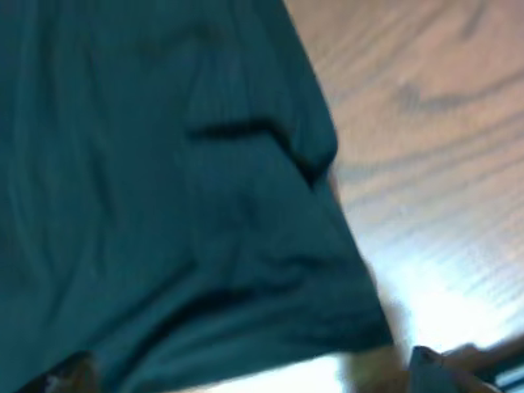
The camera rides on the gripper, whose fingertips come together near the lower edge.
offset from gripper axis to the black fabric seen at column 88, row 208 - left: 14.0 centimeters, then down: 6.5 centimeters
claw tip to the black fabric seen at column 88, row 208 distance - 30.7 centimeters
